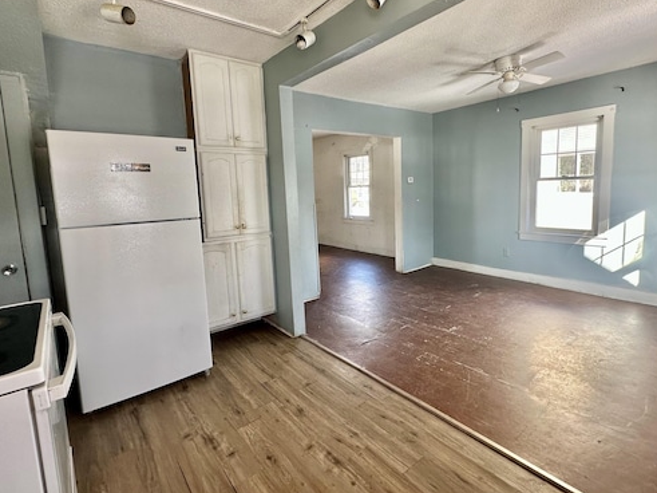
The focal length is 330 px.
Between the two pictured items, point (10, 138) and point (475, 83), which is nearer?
point (10, 138)

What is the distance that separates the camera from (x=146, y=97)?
296 centimetres

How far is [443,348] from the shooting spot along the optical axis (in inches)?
112

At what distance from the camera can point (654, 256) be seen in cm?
333

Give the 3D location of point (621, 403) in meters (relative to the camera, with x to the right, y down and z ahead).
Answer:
(1.87, 0.99, 2.01)

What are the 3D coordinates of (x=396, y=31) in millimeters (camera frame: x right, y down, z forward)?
(416, -1290, 1880)

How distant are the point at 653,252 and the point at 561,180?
1.26 metres

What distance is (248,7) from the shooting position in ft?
7.07

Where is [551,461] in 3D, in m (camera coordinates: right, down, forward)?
(1.15, 1.09, 1.66)

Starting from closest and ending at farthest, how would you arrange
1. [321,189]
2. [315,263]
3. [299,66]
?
1. [299,66]
2. [315,263]
3. [321,189]

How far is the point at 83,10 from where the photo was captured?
221cm

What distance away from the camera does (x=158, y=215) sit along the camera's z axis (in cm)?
233

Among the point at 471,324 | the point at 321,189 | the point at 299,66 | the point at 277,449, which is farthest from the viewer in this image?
the point at 321,189

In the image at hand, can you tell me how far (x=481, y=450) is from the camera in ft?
5.80

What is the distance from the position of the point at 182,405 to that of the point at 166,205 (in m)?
1.34

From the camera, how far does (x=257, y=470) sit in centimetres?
178

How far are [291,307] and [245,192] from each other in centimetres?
118

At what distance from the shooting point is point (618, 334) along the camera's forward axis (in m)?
2.86

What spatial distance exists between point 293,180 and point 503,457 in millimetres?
2525

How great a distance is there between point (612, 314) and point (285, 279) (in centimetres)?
341

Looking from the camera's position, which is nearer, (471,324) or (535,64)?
(535,64)

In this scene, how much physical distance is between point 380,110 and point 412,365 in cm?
358

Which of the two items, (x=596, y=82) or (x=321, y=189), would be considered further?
(x=321, y=189)
